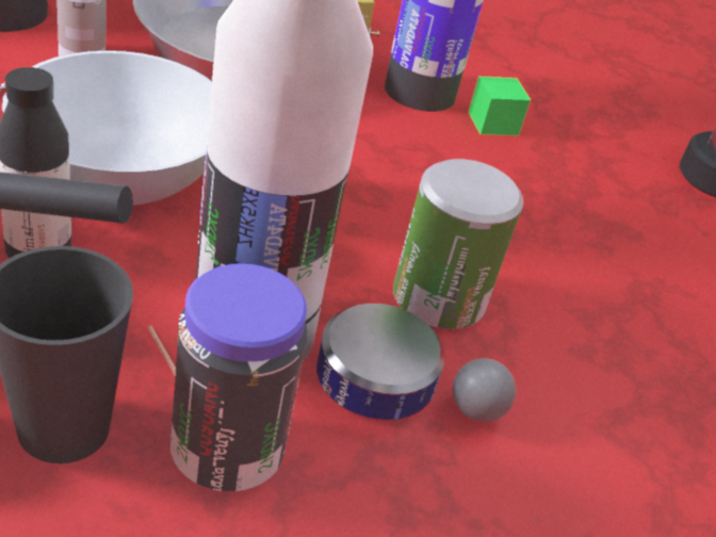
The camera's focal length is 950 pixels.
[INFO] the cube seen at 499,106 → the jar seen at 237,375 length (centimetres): 51.6
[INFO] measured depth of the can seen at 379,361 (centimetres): 62.8
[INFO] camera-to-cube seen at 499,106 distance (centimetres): 92.4
